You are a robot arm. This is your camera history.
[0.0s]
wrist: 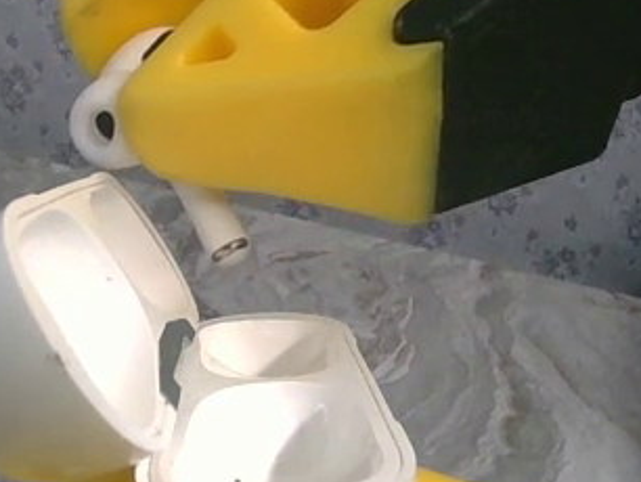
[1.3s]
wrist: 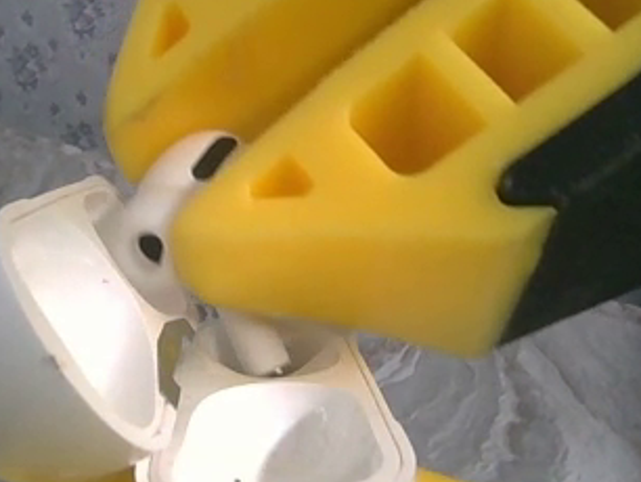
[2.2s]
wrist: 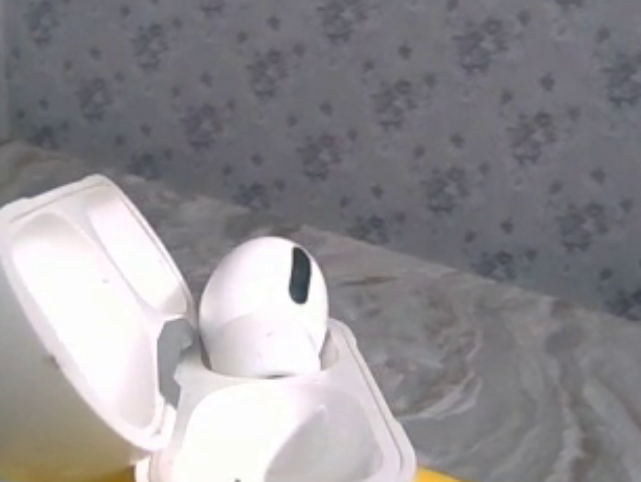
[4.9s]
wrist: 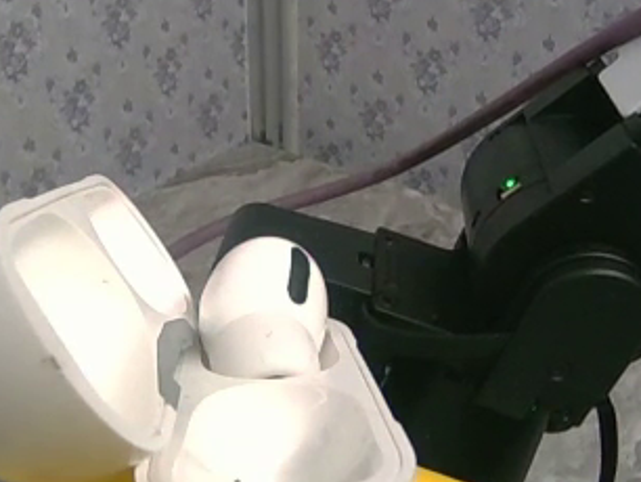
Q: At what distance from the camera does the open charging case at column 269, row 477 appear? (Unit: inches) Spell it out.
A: Three inches.
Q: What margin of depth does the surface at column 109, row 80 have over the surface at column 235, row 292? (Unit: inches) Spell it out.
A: Twenty-six inches.
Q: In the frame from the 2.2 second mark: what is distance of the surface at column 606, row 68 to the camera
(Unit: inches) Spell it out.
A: Twenty-five inches.
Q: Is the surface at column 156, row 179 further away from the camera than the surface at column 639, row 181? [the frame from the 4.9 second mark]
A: Yep.
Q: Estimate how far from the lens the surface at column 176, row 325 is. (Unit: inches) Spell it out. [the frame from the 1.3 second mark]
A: Three inches.
